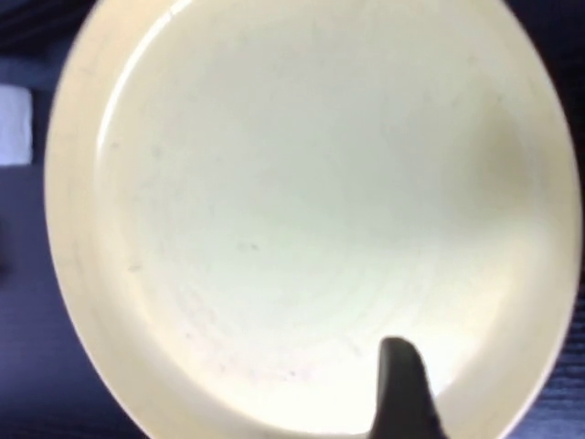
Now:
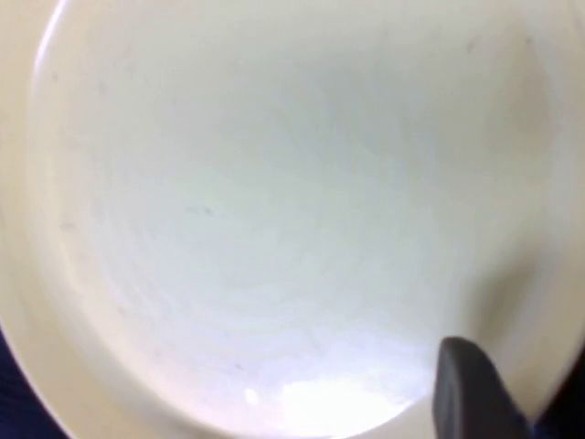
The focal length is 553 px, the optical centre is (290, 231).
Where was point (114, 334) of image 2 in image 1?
[180, 367]
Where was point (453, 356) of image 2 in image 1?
on the gripper
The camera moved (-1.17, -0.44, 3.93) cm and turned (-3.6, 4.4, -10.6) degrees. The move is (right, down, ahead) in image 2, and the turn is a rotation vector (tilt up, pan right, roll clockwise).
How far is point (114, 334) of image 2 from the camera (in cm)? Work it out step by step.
Match in image 1: (180, 367)
Lens distortion: small
Corrected for the turn = (180, 367) rotated by (3.6, -4.4, 10.6) degrees = (117, 307)
Shift in y = 307 - 334 = -27 px
Pixels from centre = 307 - 231 = 76 px
Depth = (focal length · move down - pixels from centre · move ahead) / shift = (553 · (-0.44) - 76 · 3.93) / (-27) = (-243.32 - 298.68) / (-27) = -542 / (-27) = 20.1 cm
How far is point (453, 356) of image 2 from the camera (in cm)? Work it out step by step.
Match in image 1: it moves with the camera, so can't triangulate
Depth ≈ 10.6 cm
